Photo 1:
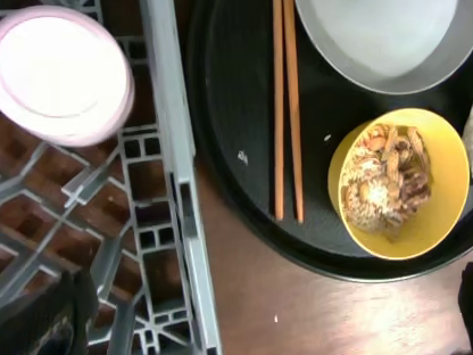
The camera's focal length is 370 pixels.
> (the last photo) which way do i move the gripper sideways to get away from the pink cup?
Right.
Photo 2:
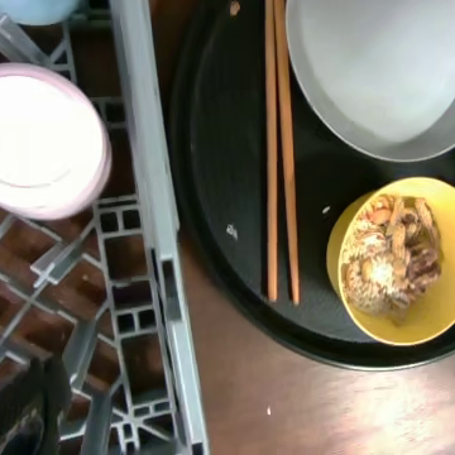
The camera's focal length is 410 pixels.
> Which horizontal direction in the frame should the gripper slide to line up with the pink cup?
Left.
